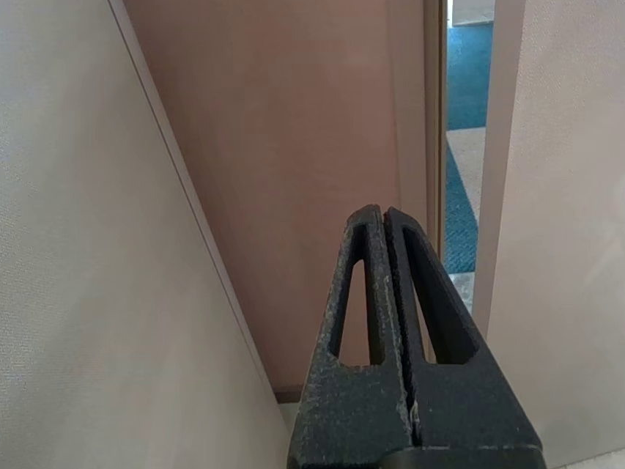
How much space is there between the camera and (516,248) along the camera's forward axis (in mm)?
453

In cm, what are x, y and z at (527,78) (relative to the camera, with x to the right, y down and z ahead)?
(15.9, -11.5, 34.5)

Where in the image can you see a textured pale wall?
(1, 248)

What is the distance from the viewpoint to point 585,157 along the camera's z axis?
1.300 ft

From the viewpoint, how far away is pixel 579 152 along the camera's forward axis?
0.392 m

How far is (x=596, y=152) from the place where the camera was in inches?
15.51

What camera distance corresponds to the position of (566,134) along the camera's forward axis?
1.244 feet

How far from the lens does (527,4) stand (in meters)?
0.311

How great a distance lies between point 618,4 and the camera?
0.319 metres

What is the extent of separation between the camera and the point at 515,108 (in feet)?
1.179

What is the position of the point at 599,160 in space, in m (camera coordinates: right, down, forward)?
(0.249, -0.064, 0.400)
